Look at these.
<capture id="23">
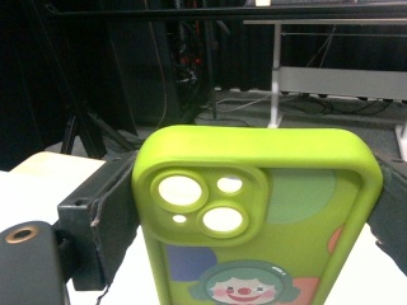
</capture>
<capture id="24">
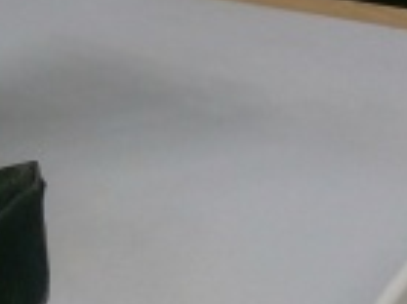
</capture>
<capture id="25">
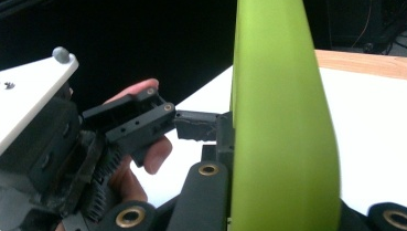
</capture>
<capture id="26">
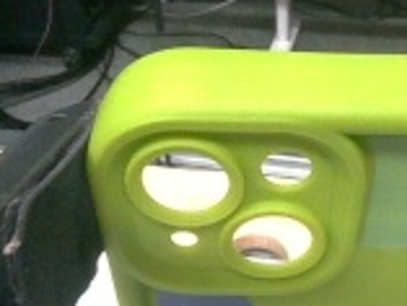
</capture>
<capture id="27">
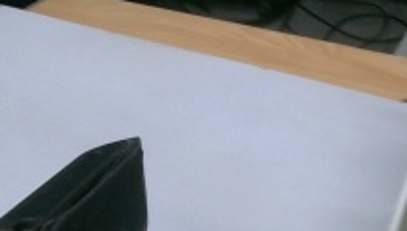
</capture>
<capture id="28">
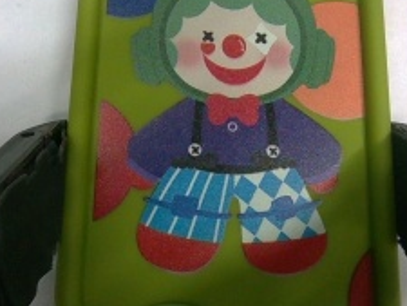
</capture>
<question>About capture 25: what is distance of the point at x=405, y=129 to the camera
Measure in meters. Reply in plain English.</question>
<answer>The distance between the camera and the point at x=405, y=129 comes out to 0.29 m.</answer>
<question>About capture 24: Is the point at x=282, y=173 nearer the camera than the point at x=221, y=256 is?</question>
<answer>No</answer>
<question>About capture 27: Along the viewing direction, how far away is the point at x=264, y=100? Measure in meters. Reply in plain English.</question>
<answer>The point at x=264, y=100 is at a depth of 0.38 m.</answer>
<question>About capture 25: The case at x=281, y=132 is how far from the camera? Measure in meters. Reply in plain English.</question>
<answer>The case at x=281, y=132 lies at roughly 0.05 m from the camera.</answer>
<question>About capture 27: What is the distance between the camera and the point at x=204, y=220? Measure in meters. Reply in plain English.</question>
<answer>The point at x=204, y=220 is at a depth of 0.29 m.</answer>
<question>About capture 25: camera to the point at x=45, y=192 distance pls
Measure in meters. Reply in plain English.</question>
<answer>The camera sees the point at x=45, y=192 at a depth of 0.13 m.</answer>
